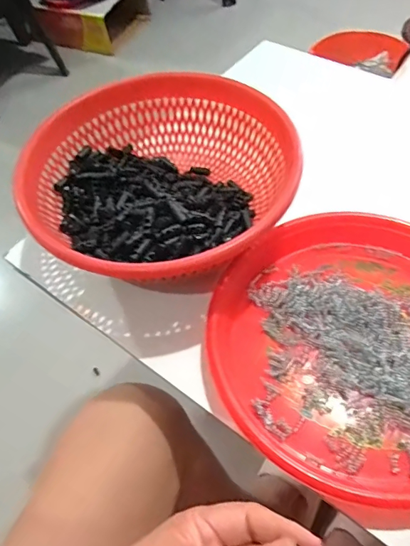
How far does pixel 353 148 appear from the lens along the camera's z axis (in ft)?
2.042

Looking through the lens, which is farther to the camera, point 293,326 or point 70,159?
point 70,159

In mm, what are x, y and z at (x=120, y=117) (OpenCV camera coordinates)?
(-95, -175, 484)

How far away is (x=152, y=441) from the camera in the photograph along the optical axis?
41.4 cm

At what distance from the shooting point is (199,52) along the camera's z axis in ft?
5.759

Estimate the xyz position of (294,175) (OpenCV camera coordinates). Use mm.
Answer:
(76, -84, 368)

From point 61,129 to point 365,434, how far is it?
40.1 cm

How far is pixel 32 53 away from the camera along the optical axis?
1.657 metres

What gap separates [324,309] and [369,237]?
9.6 centimetres

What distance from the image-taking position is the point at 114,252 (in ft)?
1.191

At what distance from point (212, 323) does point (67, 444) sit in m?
0.195

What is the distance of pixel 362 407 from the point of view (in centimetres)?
33.8

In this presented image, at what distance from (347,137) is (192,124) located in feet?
0.828

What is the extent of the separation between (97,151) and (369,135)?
1.287 feet

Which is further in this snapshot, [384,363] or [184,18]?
[184,18]

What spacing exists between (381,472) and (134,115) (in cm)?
42.5

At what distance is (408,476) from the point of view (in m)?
0.312

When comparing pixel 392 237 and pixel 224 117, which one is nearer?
pixel 392 237

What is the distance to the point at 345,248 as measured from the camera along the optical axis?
1.428ft

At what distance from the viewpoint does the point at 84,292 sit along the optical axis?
1.422 feet

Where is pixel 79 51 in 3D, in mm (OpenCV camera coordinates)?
(-479, -845, 1640)

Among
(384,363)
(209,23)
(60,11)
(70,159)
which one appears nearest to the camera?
(384,363)

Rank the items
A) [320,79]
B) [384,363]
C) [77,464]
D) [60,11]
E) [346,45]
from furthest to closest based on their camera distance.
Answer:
[60,11], [346,45], [320,79], [77,464], [384,363]
